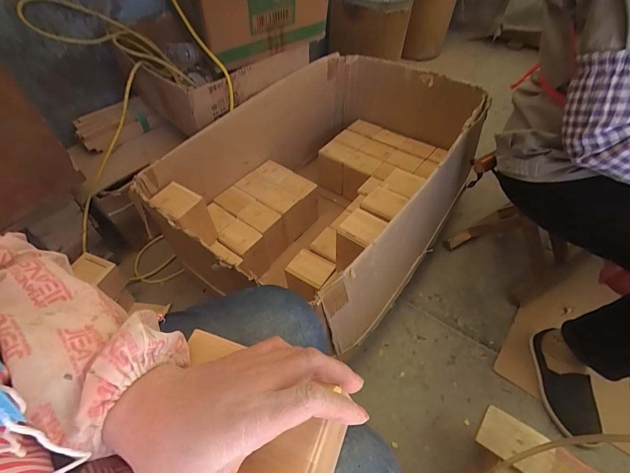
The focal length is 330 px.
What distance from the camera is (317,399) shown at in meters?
0.208

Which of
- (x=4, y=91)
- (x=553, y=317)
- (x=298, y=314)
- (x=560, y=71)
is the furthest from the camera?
(x=553, y=317)

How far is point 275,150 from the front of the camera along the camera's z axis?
1135 millimetres

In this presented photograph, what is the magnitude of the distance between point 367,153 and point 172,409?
0.987m

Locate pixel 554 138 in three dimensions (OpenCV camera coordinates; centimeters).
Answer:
(41.6, -17.0, 58.1)

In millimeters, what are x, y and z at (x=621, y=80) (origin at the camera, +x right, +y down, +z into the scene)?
(404, -205, 441)

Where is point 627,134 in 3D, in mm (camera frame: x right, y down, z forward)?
(426, -140, 456)

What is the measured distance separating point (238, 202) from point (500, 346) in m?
0.775

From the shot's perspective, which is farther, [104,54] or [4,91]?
[104,54]

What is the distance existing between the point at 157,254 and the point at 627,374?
1.171 meters

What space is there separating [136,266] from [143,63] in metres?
0.585

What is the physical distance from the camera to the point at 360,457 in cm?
29.9

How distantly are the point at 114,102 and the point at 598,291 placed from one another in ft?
4.735

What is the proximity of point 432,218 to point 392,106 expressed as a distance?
571 millimetres

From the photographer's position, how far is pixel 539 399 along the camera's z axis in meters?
0.732

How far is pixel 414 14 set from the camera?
161.3 cm

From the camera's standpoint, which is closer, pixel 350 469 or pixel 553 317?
pixel 350 469

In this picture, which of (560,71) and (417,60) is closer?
(560,71)

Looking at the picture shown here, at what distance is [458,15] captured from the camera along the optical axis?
6.127 feet

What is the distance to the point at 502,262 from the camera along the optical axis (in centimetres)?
100.5

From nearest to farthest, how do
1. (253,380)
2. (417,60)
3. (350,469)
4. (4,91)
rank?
(253,380) < (350,469) < (4,91) < (417,60)

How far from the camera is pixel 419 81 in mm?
1024

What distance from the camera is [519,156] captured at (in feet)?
2.147
